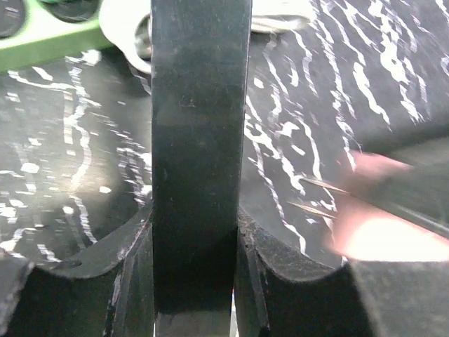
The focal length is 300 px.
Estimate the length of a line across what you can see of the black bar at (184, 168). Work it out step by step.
True size ≈ 2.9 cm
Edges: (153, 168), (240, 168)
Size in the image = 240 - 153 = 87 px
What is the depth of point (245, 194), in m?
0.245
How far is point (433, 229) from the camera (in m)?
0.109
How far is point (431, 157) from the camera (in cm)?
10.1
